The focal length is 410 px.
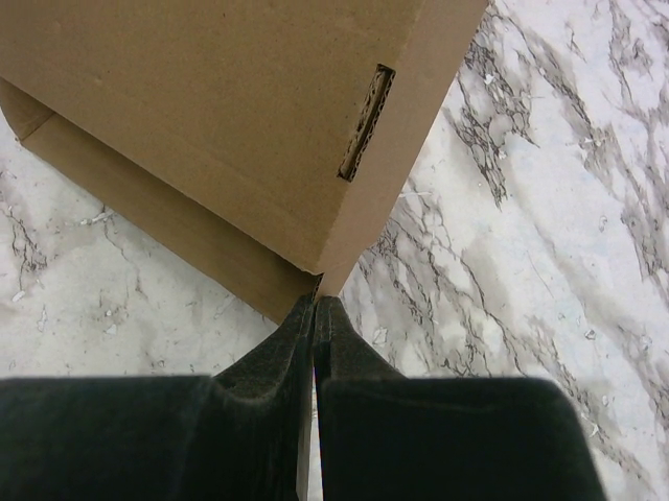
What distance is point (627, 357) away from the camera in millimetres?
270

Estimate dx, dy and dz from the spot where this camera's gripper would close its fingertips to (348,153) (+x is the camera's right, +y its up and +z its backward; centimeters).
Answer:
(1.0, 4.8, 2.7)

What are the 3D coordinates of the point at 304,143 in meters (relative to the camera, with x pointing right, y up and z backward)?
(-0.010, 0.034, -0.126)

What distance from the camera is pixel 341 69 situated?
0.117m

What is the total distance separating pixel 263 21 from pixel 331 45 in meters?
0.025

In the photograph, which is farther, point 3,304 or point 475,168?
point 475,168

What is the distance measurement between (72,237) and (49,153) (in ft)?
0.140

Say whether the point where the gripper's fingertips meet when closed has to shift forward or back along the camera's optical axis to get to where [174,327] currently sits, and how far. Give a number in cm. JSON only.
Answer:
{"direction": "forward", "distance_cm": 5.8}

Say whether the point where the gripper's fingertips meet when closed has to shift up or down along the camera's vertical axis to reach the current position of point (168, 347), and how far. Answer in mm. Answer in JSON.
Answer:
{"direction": "down", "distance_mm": 29}

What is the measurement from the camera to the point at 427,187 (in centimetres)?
25.6

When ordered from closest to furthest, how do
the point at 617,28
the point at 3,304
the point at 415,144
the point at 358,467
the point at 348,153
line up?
1. the point at 358,467
2. the point at 348,153
3. the point at 415,144
4. the point at 3,304
5. the point at 617,28

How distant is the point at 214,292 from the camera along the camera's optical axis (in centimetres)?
21.5

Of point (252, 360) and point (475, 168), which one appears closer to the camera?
point (252, 360)

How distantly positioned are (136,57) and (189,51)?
0.025 meters

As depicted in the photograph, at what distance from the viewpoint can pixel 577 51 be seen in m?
0.308

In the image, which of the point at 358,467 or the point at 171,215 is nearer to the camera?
the point at 358,467

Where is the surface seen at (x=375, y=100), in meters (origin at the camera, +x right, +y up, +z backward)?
(0.011, 0.043, -0.117)

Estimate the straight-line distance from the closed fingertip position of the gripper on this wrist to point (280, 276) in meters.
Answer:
0.033

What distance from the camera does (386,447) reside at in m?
0.031

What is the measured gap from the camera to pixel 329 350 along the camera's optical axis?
0.093 meters

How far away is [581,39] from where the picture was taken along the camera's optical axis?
312 millimetres

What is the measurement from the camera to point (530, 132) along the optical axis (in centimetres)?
28.3

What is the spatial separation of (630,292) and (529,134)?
130mm

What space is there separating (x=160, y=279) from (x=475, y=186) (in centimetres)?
19.6

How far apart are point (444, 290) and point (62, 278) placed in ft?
0.672

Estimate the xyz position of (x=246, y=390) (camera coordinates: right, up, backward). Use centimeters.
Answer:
(-1.5, -2.3, -6.9)

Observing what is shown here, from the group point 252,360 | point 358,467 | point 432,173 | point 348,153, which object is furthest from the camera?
point 432,173
